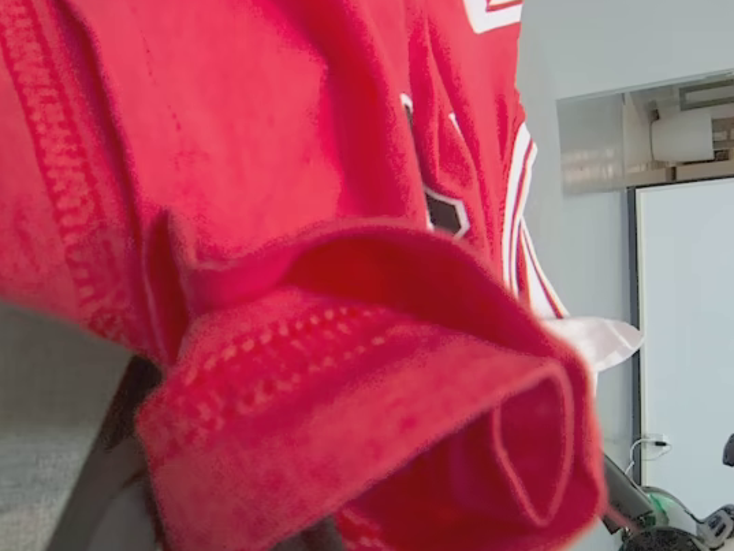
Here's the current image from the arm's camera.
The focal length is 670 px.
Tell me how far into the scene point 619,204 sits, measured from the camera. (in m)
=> 4.015 meters
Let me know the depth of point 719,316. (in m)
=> 3.874 meters
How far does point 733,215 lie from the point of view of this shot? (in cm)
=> 394.5 centimeters
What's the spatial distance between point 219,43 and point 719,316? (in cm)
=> 411.3 centimeters
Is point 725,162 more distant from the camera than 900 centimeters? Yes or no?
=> No
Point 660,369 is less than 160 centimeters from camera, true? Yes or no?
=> No
